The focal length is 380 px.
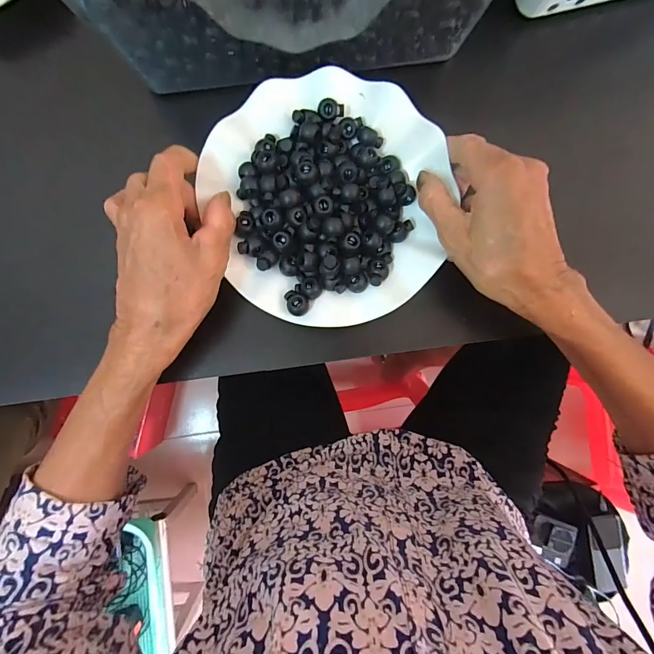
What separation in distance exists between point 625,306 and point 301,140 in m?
0.525

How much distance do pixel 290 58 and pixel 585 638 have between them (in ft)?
1.306

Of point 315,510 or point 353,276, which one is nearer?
point 353,276

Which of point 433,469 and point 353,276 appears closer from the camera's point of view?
point 353,276

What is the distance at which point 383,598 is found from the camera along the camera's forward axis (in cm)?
21.0

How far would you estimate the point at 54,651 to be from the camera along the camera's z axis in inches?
8.53

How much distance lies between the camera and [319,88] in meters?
0.283

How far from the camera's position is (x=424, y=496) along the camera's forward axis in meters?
0.350

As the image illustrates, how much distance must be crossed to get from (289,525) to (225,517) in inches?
4.32

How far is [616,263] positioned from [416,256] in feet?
1.392

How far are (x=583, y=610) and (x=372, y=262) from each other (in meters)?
0.269

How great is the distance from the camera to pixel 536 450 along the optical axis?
496mm

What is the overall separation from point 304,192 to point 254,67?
0.102 m

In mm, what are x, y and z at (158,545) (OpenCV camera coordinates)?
(-367, 474, 824)

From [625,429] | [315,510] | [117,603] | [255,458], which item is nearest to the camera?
[625,429]

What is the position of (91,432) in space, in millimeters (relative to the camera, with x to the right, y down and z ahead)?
(-148, 66, 239)

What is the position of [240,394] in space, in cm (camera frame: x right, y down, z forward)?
(-11.6, 8.9, 50.5)

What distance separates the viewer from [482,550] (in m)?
0.248

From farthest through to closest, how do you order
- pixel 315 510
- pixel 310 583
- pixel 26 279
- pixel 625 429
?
pixel 26 279, pixel 315 510, pixel 625 429, pixel 310 583

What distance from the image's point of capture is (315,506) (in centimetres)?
31.4

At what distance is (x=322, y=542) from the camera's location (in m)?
0.270

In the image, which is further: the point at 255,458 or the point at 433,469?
the point at 255,458

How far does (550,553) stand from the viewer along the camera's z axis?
65.7 centimetres
